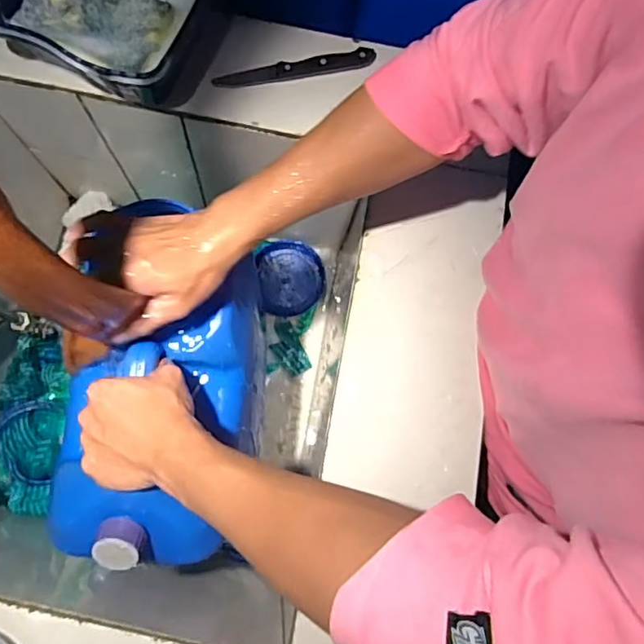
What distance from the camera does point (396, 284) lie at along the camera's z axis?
0.562 meters

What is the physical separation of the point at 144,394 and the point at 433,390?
278mm

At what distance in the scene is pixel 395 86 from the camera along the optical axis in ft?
1.295

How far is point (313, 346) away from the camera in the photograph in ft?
2.970

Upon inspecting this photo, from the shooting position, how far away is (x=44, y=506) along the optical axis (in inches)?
30.94

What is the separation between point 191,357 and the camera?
0.513 metres

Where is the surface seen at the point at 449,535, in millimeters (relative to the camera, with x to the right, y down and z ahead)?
(62, 104, 288)

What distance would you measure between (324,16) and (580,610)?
647mm

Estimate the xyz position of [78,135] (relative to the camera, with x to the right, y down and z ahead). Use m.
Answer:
(-0.351, -0.269, 0.765)

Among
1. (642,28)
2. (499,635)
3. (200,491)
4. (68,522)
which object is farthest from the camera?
(68,522)

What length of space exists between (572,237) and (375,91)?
0.178 m

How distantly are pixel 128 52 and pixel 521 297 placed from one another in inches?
17.27

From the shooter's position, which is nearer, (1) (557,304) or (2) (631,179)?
(2) (631,179)

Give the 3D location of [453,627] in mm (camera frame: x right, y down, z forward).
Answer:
(54, 127, 248)

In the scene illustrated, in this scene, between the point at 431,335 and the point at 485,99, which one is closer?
the point at 485,99

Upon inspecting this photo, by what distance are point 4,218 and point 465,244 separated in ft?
1.449

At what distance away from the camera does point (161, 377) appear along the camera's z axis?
458 millimetres

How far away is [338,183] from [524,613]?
29.9 cm

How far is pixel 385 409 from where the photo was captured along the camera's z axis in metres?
0.556

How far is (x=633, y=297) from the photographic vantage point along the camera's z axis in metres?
0.271

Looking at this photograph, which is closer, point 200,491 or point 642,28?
point 642,28

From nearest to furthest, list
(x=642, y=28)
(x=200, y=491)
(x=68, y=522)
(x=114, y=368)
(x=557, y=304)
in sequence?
(x=642, y=28) → (x=557, y=304) → (x=200, y=491) → (x=68, y=522) → (x=114, y=368)

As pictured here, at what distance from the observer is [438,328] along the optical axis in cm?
56.9
